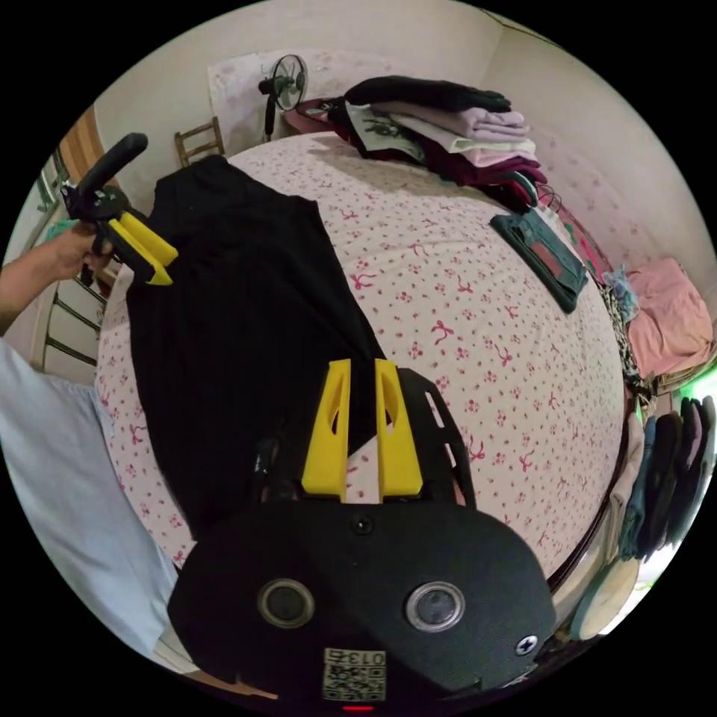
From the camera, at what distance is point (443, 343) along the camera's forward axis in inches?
9.00

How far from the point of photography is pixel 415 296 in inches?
9.58

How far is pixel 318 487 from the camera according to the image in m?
0.059

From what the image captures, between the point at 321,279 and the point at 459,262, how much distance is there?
214mm

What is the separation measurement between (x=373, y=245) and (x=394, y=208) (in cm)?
11.7

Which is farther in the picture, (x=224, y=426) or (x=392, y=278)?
(x=392, y=278)

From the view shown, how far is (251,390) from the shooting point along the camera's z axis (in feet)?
0.579

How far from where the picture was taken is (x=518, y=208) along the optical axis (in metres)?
0.371

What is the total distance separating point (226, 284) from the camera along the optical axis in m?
0.203

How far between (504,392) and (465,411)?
68 mm

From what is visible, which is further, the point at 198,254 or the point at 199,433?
the point at 198,254

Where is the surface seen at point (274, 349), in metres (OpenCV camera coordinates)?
(-0.083, -0.013, 0.191)

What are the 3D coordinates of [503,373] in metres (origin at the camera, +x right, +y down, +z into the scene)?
(0.182, 0.014, 0.230)

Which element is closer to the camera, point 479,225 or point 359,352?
point 359,352

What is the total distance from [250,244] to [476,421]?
0.346 metres

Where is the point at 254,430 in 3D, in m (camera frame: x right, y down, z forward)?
(-0.095, 0.061, 0.167)

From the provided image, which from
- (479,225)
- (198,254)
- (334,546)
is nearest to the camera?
(334,546)

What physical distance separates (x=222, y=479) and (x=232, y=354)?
12.0 cm

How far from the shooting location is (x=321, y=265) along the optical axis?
226 millimetres

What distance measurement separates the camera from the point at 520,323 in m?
0.262

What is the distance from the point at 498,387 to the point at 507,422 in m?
0.045

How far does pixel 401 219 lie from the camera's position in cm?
29.2

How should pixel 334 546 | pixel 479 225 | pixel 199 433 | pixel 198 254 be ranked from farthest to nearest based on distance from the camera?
pixel 479 225 > pixel 198 254 > pixel 199 433 > pixel 334 546
